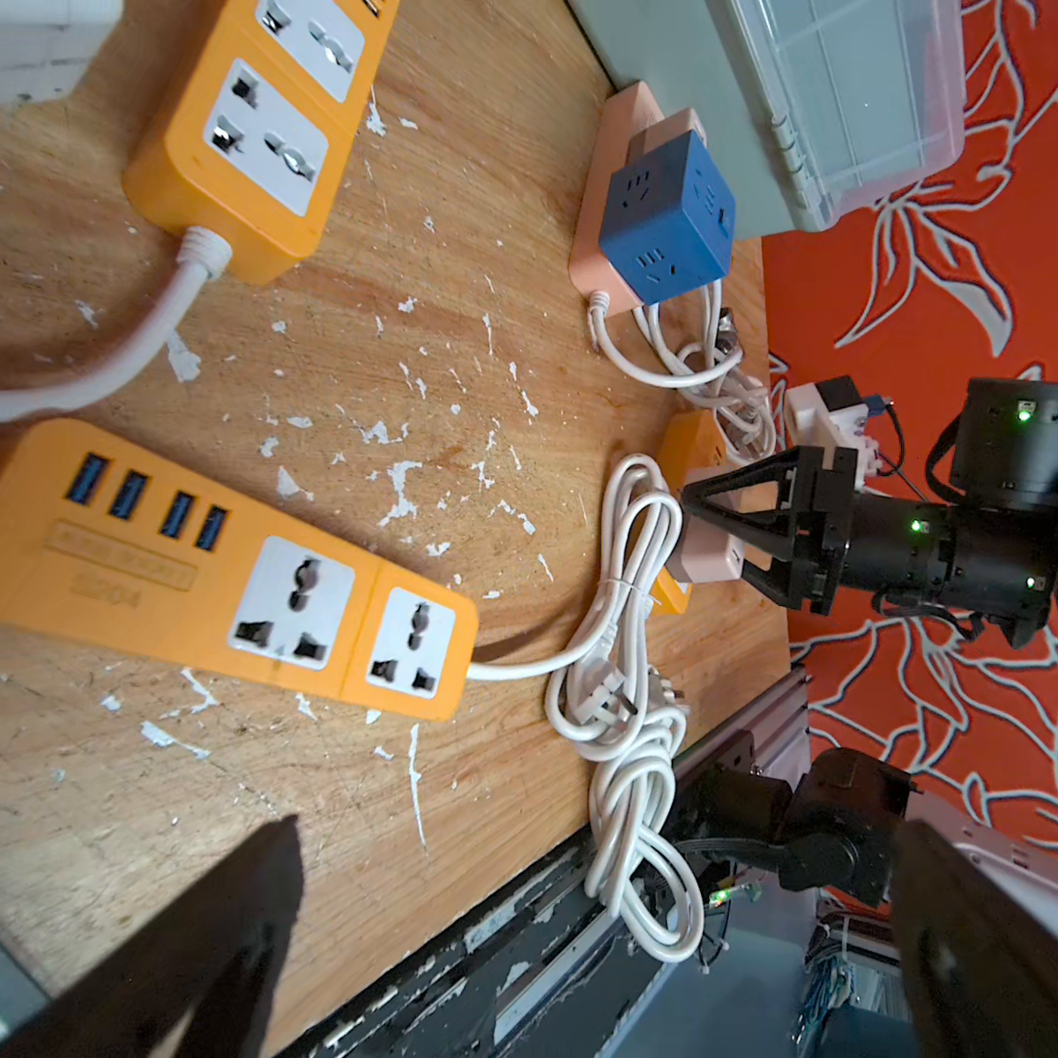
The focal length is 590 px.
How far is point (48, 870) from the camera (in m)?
0.162
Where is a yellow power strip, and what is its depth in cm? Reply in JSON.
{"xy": [105, 548], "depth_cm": 16.1}
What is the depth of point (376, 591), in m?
0.225
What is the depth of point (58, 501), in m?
0.154
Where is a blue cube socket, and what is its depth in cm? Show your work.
Pixel: (669, 218)
Edges: (609, 258), (729, 189)
Span in pixels = √((729 - 609)² + (258 - 189)²) = 138 px
True span ≈ 8.3 cm
Distance = focal length · true span / span in pixels = 590 · 8.3 / 138 = 35.5 cm
